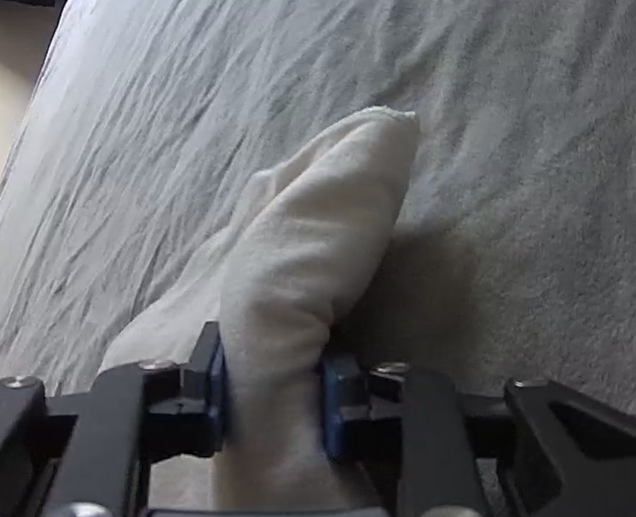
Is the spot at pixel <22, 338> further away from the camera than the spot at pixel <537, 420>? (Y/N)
Y
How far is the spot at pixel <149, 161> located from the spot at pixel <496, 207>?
about 31.8 cm
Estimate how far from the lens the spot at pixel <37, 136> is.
about 107.9 cm
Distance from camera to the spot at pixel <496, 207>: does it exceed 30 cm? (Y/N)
N
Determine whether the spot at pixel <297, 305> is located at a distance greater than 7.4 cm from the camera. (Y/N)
Y
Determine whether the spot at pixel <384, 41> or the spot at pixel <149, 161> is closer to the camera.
the spot at pixel <384, 41>
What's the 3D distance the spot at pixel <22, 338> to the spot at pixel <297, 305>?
about 50.8 cm
